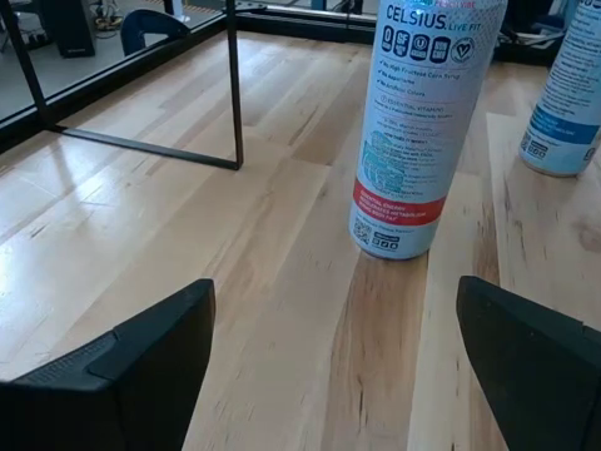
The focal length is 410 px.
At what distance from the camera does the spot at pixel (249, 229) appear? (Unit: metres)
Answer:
0.283 m.
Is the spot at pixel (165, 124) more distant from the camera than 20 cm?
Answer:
Yes.
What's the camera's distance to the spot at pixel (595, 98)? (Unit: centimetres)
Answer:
30.8 cm.
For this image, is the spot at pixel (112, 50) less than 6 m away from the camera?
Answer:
Yes.
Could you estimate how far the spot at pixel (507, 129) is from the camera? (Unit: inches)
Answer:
16.4 in.
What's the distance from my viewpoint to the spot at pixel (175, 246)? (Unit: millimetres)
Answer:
268 mm.
